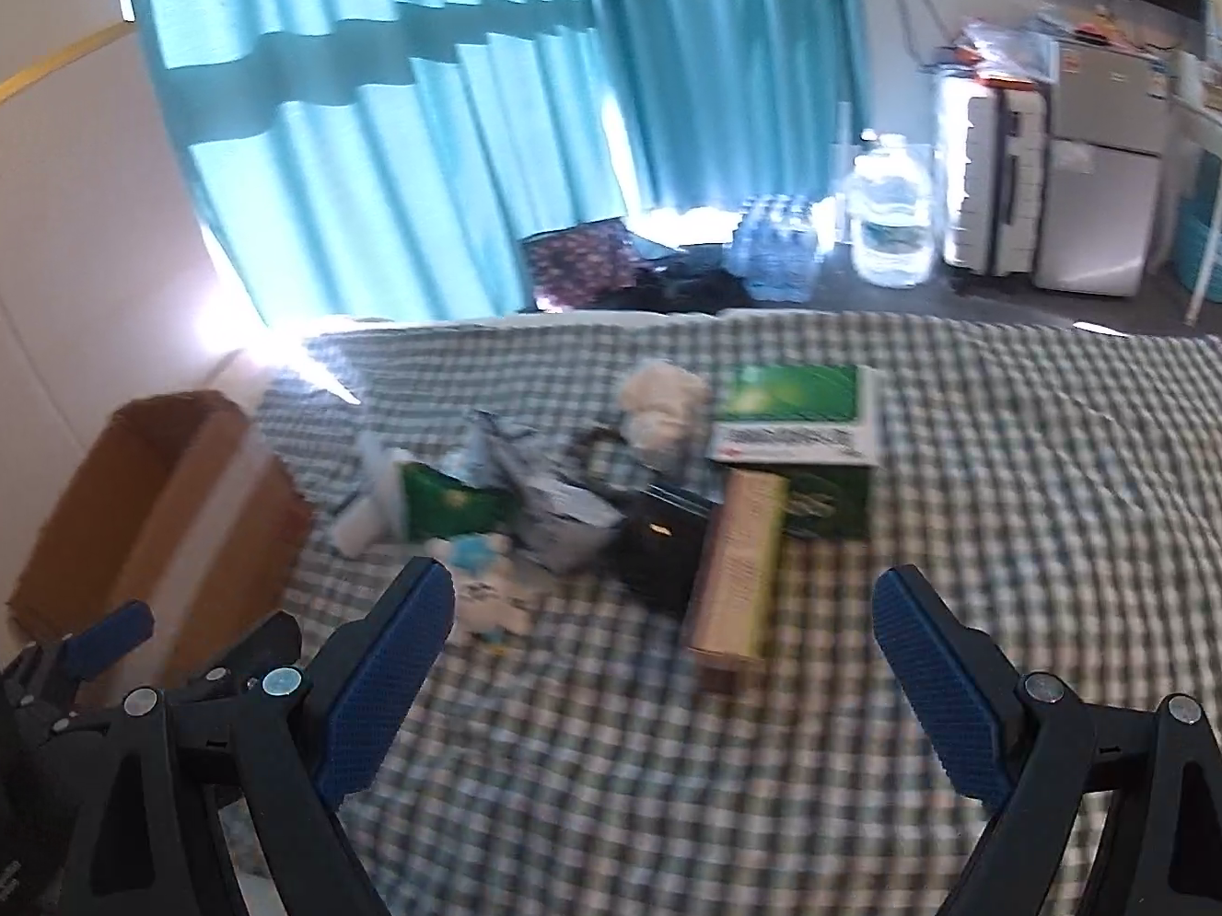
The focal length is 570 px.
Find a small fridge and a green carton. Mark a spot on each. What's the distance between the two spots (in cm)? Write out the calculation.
Small fridge: at (1108, 99), depth ≈ 100.5 cm
Green carton: at (801, 423), depth ≈ 30.2 cm
Offset across the image ≈ 139.2 cm
Depth offset = 100.5 − 30.2 = 70.3 cm
Distance = √(offset across the image² + depth offset²) = √(139.2² + 70.3²) = 155.9 cm
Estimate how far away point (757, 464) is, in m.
0.294
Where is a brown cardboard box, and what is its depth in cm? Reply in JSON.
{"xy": [223, 556], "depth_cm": 30.3}
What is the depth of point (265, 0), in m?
0.605
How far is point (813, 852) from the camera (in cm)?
19.5
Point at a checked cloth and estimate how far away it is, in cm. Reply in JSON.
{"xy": [565, 814], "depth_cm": 23.3}
